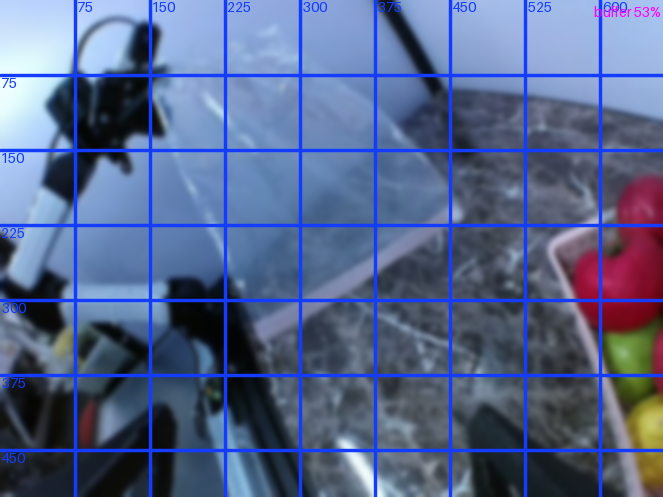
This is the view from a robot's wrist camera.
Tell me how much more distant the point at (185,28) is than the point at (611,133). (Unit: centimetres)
17.6 centimetres

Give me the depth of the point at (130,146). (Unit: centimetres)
63.1 centimetres

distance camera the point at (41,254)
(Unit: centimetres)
41.8 centimetres

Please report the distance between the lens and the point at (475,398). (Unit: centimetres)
32.0 centimetres

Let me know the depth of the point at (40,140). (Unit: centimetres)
53.5 centimetres

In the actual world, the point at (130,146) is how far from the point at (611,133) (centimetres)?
86.5 centimetres

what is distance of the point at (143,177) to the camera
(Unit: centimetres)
66.5 centimetres

